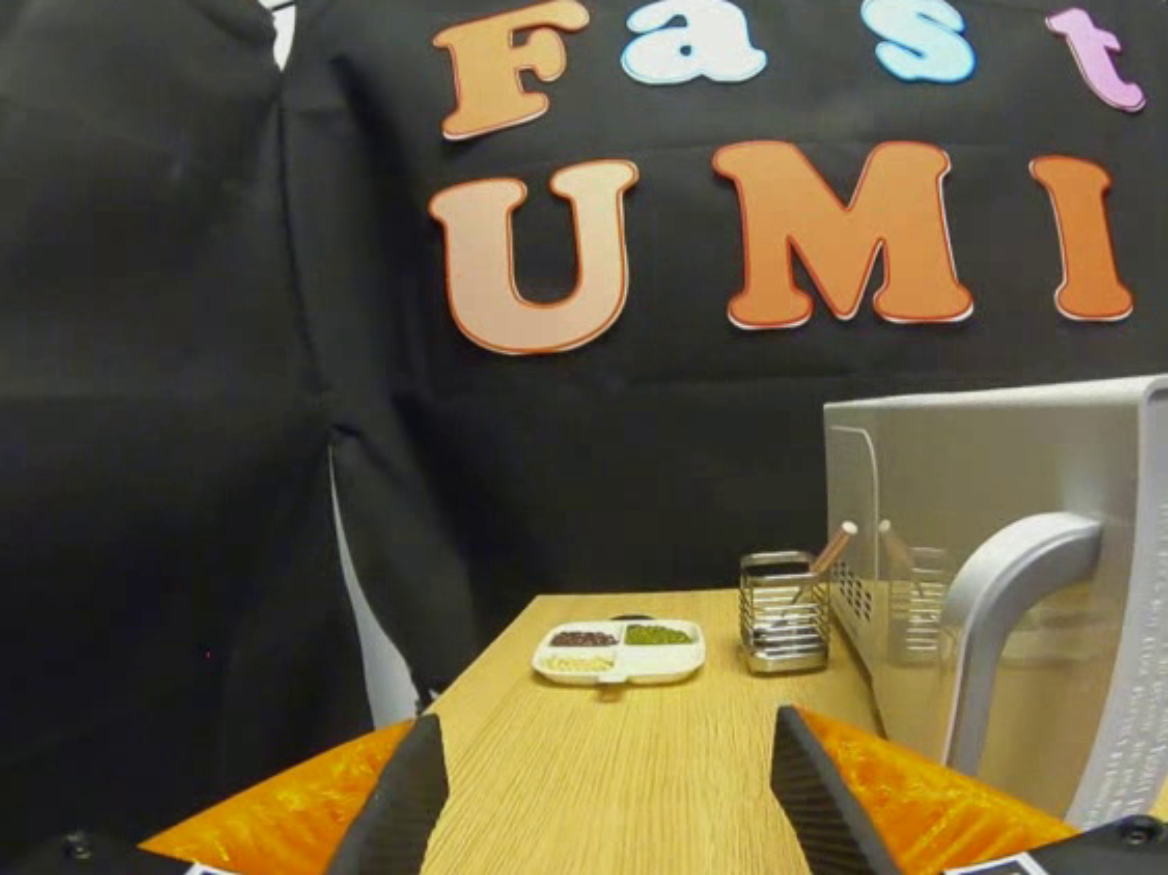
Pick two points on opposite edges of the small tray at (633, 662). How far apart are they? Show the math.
Actual span ≈ 15.9 cm
Edge pixels: (536, 653), (702, 653)
Apparent span = 702 − 536 = 166 px
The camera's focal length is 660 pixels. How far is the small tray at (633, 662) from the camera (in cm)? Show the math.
Depth = focal length × actual span / apparent span = 660 × 15.9 / 166 = 63.2 cm
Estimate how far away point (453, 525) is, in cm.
108.9
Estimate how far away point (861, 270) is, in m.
0.861
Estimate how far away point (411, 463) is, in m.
1.071
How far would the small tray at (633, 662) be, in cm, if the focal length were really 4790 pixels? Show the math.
Depth = focal length × actual span / apparent span = 4790 × 15.9 / 166 = 458.8 cm
